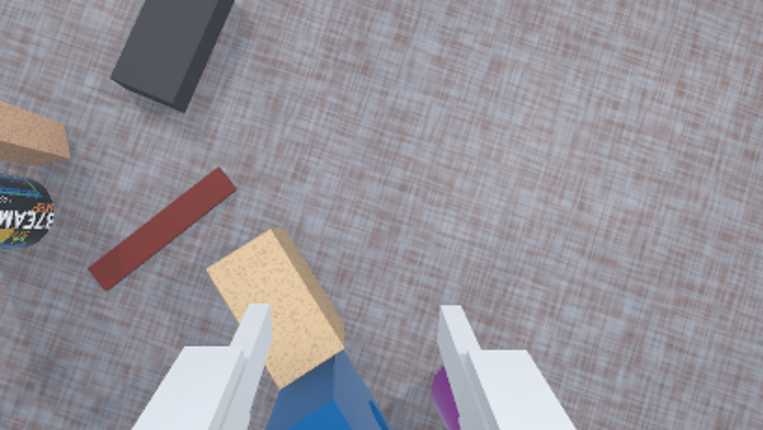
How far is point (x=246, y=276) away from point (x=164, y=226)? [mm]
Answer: 123
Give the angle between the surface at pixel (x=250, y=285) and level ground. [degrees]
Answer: 0
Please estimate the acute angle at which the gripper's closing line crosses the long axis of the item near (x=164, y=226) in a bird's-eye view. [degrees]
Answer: 39
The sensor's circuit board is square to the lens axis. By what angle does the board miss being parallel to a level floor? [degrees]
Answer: 7
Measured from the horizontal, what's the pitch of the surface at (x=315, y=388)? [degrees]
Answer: 90
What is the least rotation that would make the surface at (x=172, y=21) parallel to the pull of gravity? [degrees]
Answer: 90
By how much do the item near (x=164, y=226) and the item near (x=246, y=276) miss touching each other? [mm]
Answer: 50
